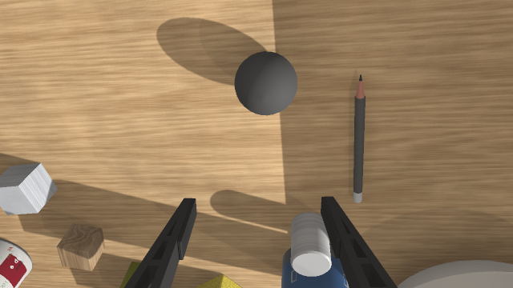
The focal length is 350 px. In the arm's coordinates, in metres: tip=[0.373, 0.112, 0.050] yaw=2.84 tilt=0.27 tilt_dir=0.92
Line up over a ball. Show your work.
Ball: at (265, 83)
Spot straight below the gripper: (270, 107)
Gap right in the image ≈ -0.003 m
Gap up in the image ≈ 0.017 m
Image right, in the arm's axes = (cos(yaw), sin(yaw)) = (cos(2.84), sin(2.84)) = (-0.955, 0.297)
Image up, in the arm's axes = (-sin(yaw), cos(yaw)) = (-0.297, -0.955)
Move = gap right · image right + gap up · image up = -0.003 · (-0.955, 0.297) + 0.017 · (-0.297, -0.955) = (-0.002, -0.017) m
Target = tip + move = (0.373, 0.112) + (-0.002, -0.017) = (0.371, 0.095) m
Distance to move = √((-0.002)² + (-0.017)²) = 0.017 m
Lined up to begin with (within 0.02 m)? 0.017 < 0.02, so yes
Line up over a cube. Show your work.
Cube: at (25, 189)
Spot straight below the gripper: (270, 107)
Gap right in the image ≈ -0.216 m
Gap up in the image ≈ -0.096 m
Image right, in the arm's axes = (cos(yaw), sin(yaw)) = (cos(2.84), sin(2.84)) = (-0.955, 0.297)
Image up, in the arm's axes = (-sin(yaw), cos(yaw)) = (-0.297, -0.955)
Move = gap right · image right + gap up · image up = -0.216 · (-0.955, 0.297) + (-0.096) · (-0.297, -0.955) = (0.235, 0.028) m
Target = tip + move = (0.373, 0.112) + (0.235, 0.028) = (0.608, 0.140) m
Distance to move = √(0.235² + 0.028²) = 0.237 m
Lined up to begin with (within 0.02 m)? 0.237 ≥ 0.02, so no
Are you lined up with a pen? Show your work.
Pen: at (359, 141)
Spot straight below the gripper: (270, 107)
Gap right in the image ≈ 0.067 m
Gap up in the image ≈ -0.045 m
Image right, in the arm's axes = (cos(yaw), sin(yaw)) = (cos(2.84), sin(2.84)) = (-0.955, 0.297)
Image up, in the arm's axes = (-sin(yaw), cos(yaw)) = (-0.297, -0.955)
Move = gap right · image right + gap up · image up = 0.067 · (-0.955, 0.297) + (-0.045) · (-0.297, -0.955) = (-0.051, 0.063) m
Target = tip + move = (0.373, 0.112) + (-0.051, 0.063) = (0.322, 0.175) m
Distance to move = √((-0.051)² + 0.063²) = 0.081 m
Lined up (within 0.02 m)? 0.081 ≥ 0.02, so no
